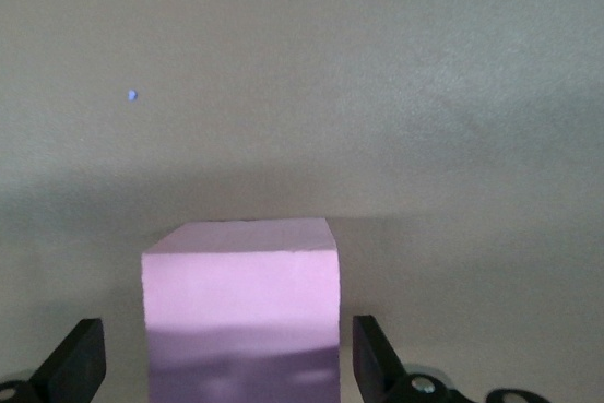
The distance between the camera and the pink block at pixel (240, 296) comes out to thirteen centimetres.
